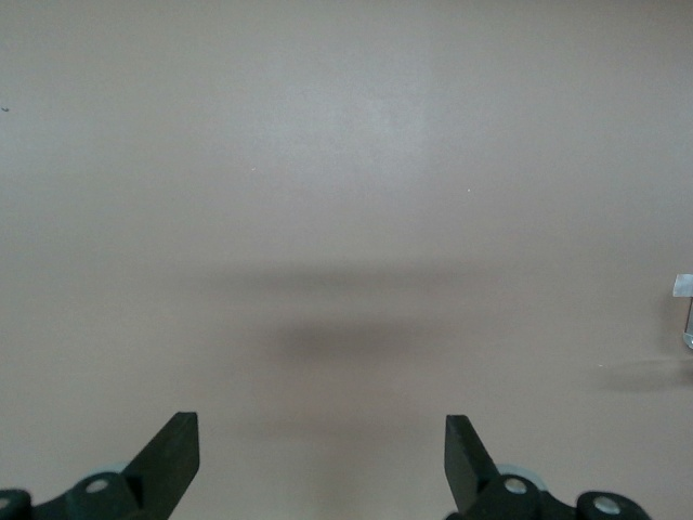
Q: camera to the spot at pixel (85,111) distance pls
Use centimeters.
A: About 52.0 centimeters.
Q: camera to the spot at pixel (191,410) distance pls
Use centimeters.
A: About 59.3 centimeters.
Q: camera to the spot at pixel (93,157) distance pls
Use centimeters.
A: About 53.0 centimeters.
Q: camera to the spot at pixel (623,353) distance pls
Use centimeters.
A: About 57.9 centimeters.
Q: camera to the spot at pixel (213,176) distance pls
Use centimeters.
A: About 53.5 centimeters.
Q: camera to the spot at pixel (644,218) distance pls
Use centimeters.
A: About 54.6 centimeters.
